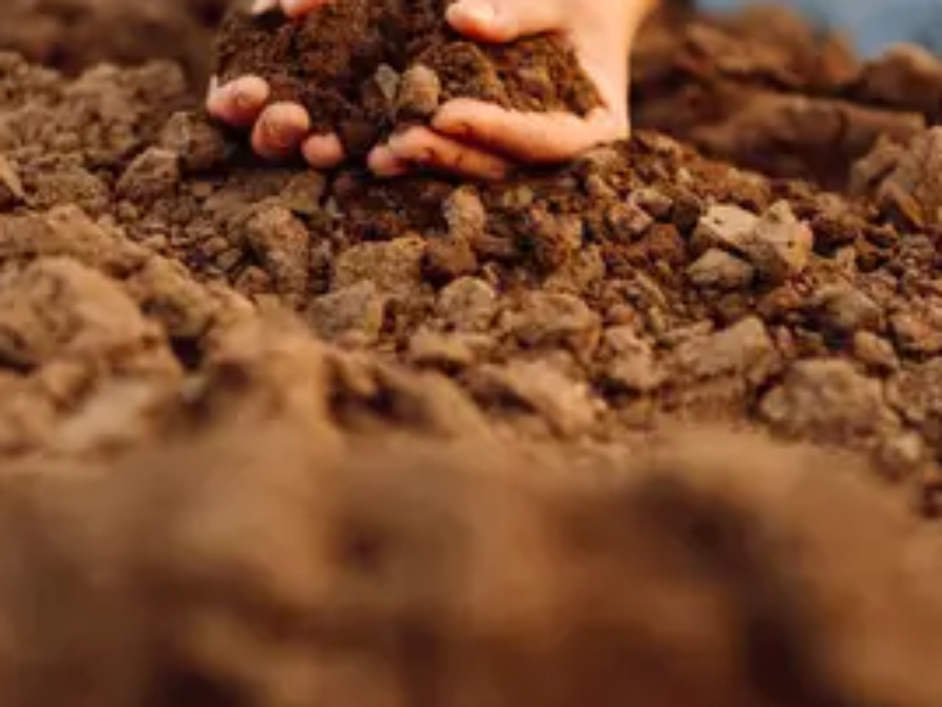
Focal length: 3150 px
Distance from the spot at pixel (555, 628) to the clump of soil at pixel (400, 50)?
0.46 m
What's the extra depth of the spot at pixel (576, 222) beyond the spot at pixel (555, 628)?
0.38 m
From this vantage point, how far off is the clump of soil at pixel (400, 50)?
1.37 m
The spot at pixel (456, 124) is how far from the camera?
1.32 m
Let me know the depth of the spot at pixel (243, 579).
0.94 m
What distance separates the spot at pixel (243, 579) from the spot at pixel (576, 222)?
0.41 m
